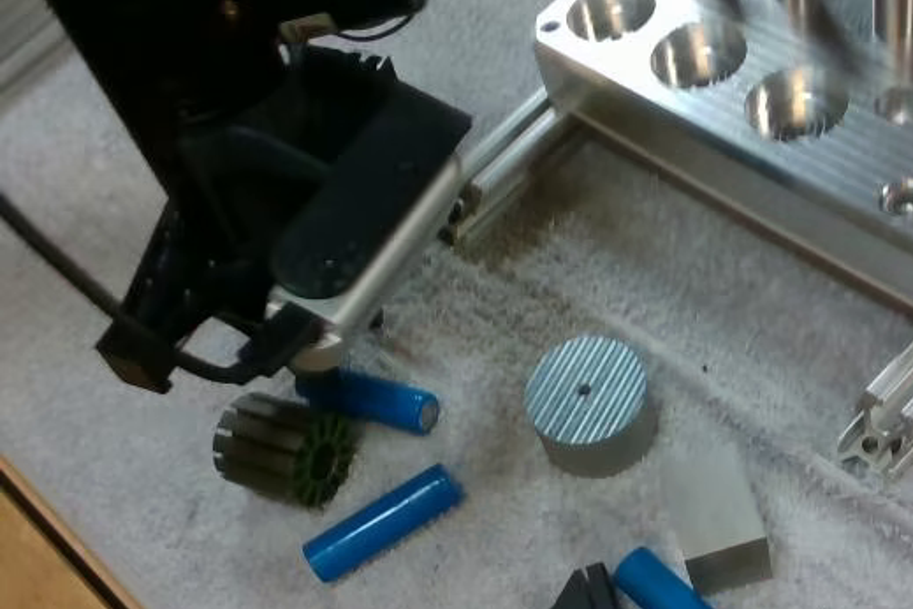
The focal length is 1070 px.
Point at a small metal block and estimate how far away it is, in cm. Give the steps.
Pixel: (588, 403)
Edge pixels: (563, 344), (623, 469)
Size in the image = sqrt((623 - 563)**2 + (469 - 344)**2) = 139 px
Real size ~ 5.6 cm
Depth = focal length * real size / size in the image = 1070 * 5.6 / 139 = 43.1 cm
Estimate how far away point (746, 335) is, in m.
0.449
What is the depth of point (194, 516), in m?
0.466
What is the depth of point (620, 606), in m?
0.399
